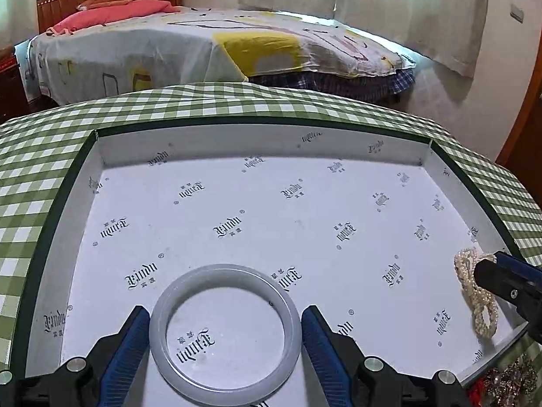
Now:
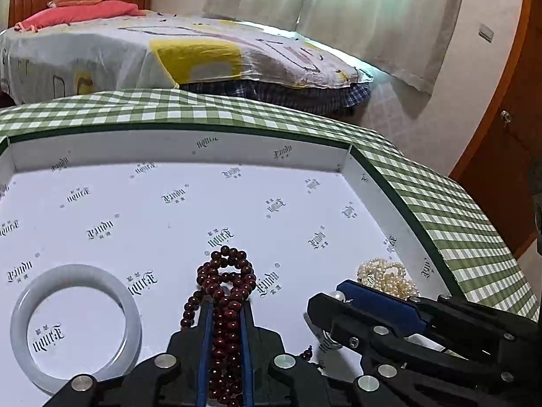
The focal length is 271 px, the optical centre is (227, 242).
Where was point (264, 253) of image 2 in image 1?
[384, 246]
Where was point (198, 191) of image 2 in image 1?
[312, 185]
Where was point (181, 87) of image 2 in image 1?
[250, 80]
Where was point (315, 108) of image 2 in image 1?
[366, 96]
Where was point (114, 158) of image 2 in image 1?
[220, 152]
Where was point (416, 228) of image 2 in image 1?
[494, 220]
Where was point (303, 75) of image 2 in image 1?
[354, 64]
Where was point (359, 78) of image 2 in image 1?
[402, 64]
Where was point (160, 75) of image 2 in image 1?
[229, 68]
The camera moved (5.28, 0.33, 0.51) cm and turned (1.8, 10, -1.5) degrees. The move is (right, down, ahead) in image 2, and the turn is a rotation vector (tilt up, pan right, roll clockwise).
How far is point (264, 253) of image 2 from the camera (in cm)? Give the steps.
In image 1: (384, 246)
Lens distortion: too large to triangulate
Depth ≈ 17.2 cm
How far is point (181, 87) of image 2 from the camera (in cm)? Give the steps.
In image 1: (250, 80)
Lens distortion: too large to triangulate
Depth ≈ 41.9 cm
